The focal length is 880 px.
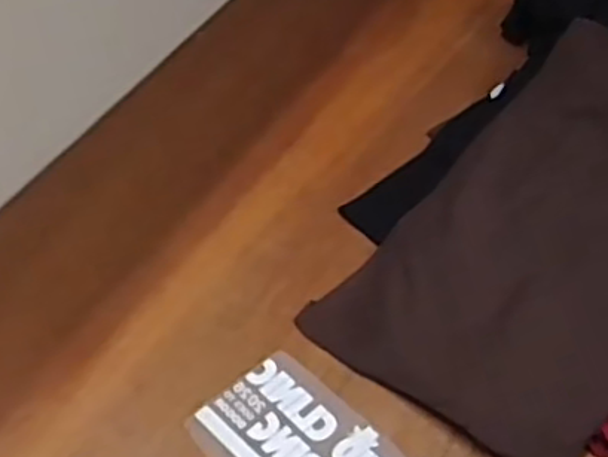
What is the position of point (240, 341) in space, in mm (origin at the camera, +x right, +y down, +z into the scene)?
(-67, 129, 1023)

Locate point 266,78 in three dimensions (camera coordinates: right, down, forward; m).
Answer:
(-0.047, -0.220, 1.345)

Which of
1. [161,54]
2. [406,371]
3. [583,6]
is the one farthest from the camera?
[161,54]

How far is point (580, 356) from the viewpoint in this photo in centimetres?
90.4

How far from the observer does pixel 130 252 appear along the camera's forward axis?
44.35 inches

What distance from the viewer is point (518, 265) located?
0.975 meters

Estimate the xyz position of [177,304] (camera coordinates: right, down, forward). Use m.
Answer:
(-0.140, 0.089, 1.062)

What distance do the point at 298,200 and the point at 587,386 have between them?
44.9 centimetres

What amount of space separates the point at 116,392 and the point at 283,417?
0.182 meters

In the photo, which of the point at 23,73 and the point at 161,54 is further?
the point at 161,54

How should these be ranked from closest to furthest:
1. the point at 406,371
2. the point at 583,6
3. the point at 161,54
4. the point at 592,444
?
the point at 592,444 < the point at 406,371 < the point at 583,6 < the point at 161,54

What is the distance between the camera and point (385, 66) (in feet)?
4.302

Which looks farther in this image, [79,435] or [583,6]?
[583,6]

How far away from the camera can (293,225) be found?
1.126m

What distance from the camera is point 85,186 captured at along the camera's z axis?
121.6 cm

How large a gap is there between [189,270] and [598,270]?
485 millimetres

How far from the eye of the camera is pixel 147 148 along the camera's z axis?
1.257 m

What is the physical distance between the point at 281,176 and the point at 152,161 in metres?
0.182

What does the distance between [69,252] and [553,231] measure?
581 millimetres

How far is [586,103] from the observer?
101.5 centimetres

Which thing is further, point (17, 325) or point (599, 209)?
point (17, 325)

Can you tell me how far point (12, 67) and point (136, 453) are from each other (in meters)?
0.527

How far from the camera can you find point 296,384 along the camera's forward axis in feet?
3.209
